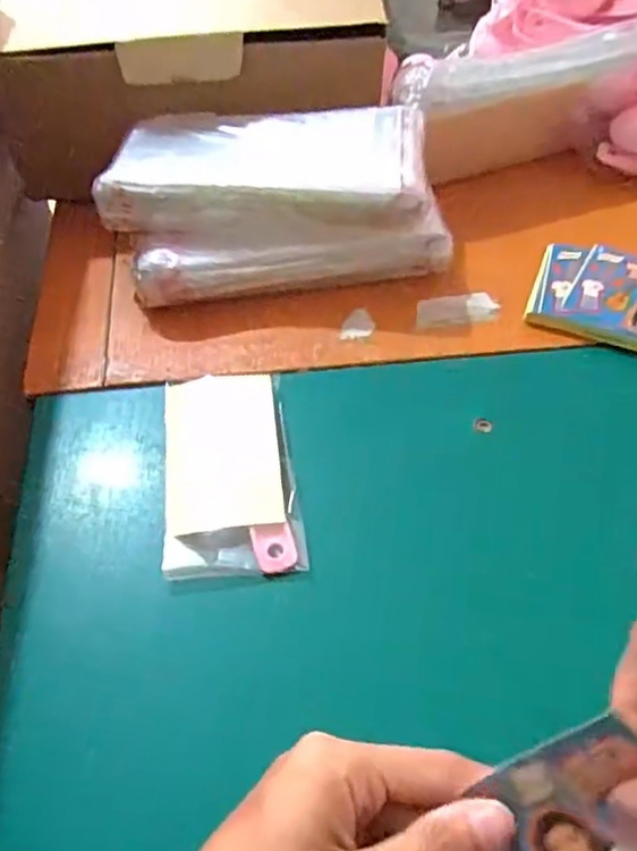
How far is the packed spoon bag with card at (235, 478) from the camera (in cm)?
37.2
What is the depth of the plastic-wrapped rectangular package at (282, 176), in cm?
42.1
